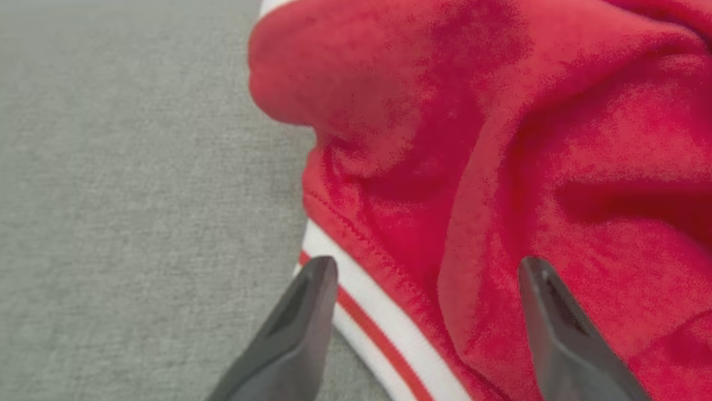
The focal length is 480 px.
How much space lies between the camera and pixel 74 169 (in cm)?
19.5

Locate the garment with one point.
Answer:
(696, 195)

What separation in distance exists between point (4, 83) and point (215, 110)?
0.123m

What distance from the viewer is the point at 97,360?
13.1cm

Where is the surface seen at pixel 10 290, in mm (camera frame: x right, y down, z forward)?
(-100, 27, 154)

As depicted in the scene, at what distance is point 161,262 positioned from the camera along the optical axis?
0.152 meters

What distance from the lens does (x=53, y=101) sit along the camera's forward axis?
238mm

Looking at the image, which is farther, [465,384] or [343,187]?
[343,187]

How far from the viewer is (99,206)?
6.93 inches

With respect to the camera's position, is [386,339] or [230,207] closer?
[386,339]

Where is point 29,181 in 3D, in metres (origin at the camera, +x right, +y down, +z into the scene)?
(-0.116, -0.006, 0.193)

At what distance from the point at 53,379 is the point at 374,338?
82 millimetres

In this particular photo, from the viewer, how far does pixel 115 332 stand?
0.137 meters

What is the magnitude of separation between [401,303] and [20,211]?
0.138m

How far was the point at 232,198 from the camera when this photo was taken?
6.69 inches

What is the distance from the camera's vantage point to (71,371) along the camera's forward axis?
131 millimetres

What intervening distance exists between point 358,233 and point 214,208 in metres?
0.054

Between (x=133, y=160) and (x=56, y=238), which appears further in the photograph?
(x=133, y=160)
